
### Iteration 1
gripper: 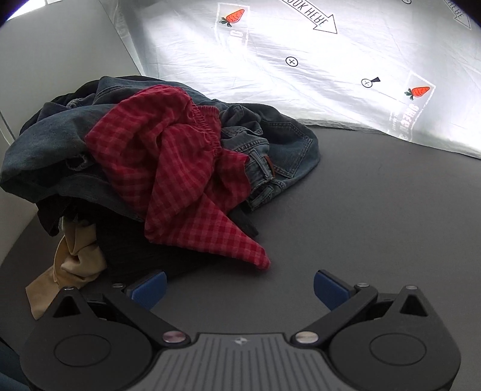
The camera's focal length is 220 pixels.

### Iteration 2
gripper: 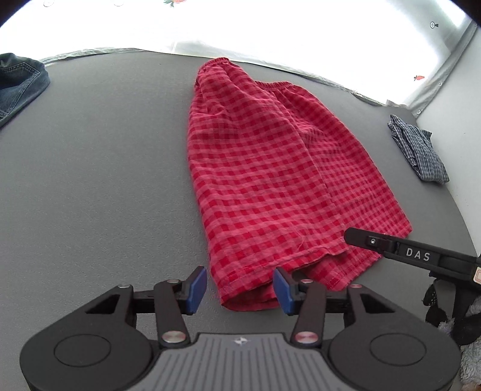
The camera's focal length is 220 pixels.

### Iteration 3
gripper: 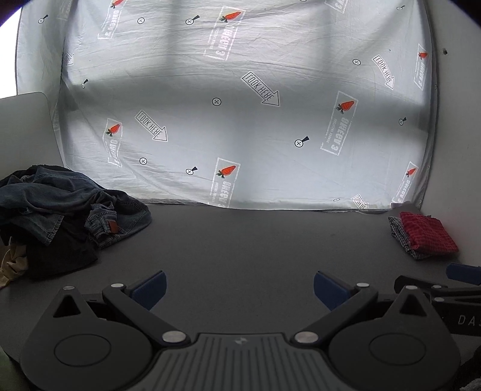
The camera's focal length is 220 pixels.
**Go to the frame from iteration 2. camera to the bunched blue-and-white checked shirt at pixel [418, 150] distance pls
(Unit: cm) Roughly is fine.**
49 centimeters.

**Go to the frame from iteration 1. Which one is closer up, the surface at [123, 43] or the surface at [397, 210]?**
Going with the surface at [397, 210].

